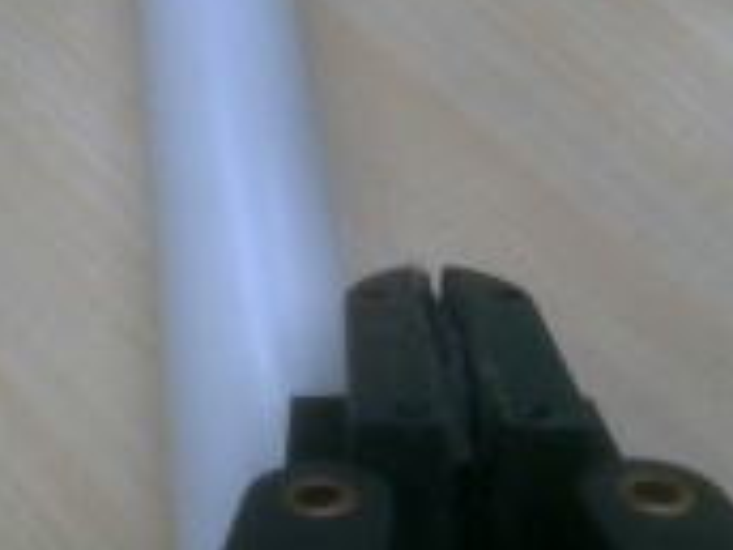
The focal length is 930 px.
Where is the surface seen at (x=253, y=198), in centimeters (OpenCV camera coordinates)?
(-1.6, -1.1, 13.1)

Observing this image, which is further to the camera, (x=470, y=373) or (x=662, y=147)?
(x=662, y=147)

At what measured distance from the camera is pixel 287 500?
7.0 centimetres

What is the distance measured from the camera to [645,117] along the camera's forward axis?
0.519 ft

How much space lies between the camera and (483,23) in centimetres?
16.5

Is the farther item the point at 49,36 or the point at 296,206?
the point at 49,36

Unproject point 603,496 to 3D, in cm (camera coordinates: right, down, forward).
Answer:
(1.8, 1.7, 7.0)

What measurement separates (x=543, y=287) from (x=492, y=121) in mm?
31

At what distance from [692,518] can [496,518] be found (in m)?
0.016

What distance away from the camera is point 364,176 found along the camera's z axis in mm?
151

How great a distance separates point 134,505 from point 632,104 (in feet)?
0.340

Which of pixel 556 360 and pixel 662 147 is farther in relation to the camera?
pixel 662 147

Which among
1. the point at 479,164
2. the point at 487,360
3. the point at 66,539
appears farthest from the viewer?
the point at 479,164

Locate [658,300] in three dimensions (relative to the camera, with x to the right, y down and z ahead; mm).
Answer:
(45, 4, 144)

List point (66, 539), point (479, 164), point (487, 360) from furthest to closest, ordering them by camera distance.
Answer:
1. point (479, 164)
2. point (66, 539)
3. point (487, 360)

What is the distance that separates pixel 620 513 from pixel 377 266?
80 mm

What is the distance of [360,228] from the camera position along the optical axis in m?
0.147

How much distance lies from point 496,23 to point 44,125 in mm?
80

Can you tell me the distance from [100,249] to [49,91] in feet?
0.104

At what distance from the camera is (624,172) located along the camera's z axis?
0.503ft

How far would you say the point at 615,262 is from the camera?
14.6cm

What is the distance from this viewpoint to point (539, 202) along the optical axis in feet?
0.493

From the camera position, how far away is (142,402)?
0.133 m
